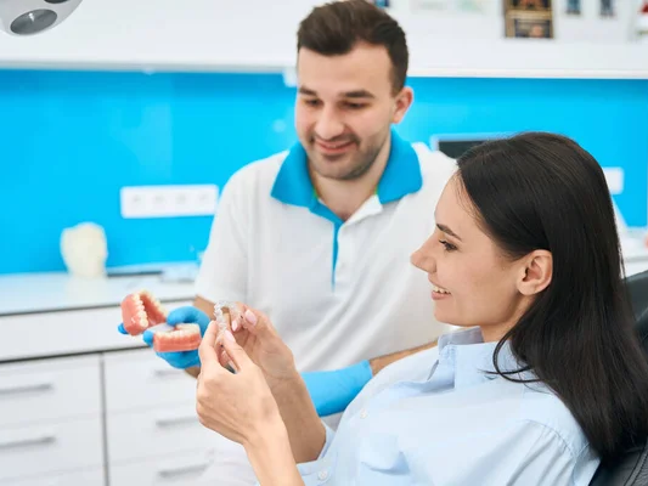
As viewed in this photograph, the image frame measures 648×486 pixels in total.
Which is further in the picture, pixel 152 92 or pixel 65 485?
pixel 152 92

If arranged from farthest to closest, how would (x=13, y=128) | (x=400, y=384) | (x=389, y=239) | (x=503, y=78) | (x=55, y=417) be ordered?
(x=503, y=78), (x=13, y=128), (x=55, y=417), (x=389, y=239), (x=400, y=384)

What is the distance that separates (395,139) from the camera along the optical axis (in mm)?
1875

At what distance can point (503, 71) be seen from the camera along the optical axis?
298 centimetres

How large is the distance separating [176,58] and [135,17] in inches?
7.4

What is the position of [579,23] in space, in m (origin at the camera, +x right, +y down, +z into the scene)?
(1.21, -1.04, 3.42)

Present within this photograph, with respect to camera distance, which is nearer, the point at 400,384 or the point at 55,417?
the point at 400,384

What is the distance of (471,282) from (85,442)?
165 cm

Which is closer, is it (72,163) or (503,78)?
(72,163)

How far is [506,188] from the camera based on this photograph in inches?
42.5

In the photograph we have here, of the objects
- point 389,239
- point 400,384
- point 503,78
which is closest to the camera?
point 400,384

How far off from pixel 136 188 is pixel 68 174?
0.87 ft

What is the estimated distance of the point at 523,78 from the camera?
11.3 feet

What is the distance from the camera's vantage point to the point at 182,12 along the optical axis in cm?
250

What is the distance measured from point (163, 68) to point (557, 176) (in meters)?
2.11

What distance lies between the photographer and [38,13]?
107 cm

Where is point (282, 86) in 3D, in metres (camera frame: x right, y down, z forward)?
(-0.18, -0.66, 3.08)

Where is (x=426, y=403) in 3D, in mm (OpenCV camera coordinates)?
(162, 256, 1150)

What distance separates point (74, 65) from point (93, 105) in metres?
0.32

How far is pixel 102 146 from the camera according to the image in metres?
2.87

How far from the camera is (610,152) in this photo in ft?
12.0

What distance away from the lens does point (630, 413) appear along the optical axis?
102 cm

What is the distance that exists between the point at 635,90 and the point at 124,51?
2.55m
